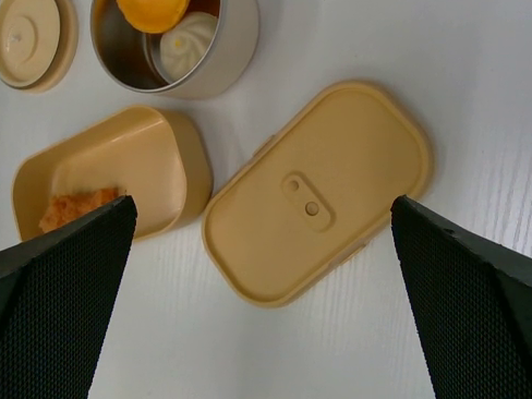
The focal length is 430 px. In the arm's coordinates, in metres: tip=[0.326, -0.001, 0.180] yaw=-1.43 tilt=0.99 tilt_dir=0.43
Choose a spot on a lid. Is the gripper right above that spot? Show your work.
Lid: pixel (316, 191)
Going straight down, the gripper lands at: (353, 187)
Offset right in the picture ≈ -0.027 m
Offset up in the picture ≈ -0.004 m
Picture right, in the arm's axes = (cos(yaw), sin(yaw)) = (cos(-1.43), sin(-1.43)) = (0.140, -0.990)
Picture up, in the arm's axes = (-sin(yaw), cos(yaw)) = (0.990, 0.140)
Move = offset right × picture right + offset up × picture up = -0.027 × (0.140, -0.990) + (-0.004) × (0.990, 0.140) = (-0.008, 0.026) m
New position = tip + move = (0.326, -0.001) + (-0.008, 0.026) = (0.318, 0.025) m
Length of the move = √((-0.008)² + 0.026²) = 0.027 m
Lined up (within 0.02 m)? 0.027 ≥ 0.02, so no
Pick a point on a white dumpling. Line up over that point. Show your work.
White dumpling: pixel (185, 43)
Going straight down, the gripper lands at: (353, 187)
Offset right in the picture ≈ -0.115 m
Offset up in the picture ≈ 0.103 m
Picture right, in the arm's axes = (cos(yaw), sin(yaw)) = (cos(-1.43), sin(-1.43)) = (0.140, -0.990)
Picture up, in the arm's axes = (-sin(yaw), cos(yaw)) = (0.990, 0.140)
Move = offset right × picture right + offset up × picture up = -0.115 × (0.140, -0.990) + 0.103 × (0.990, 0.140) = (0.086, 0.128) m
New position = tip + move = (0.326, -0.001) + (0.086, 0.128) = (0.412, 0.127) m
Length of the move = √(0.086² + 0.128²) = 0.154 m
Lined up before the move (within 0.02 m)? 0.154 ≥ 0.02, so no
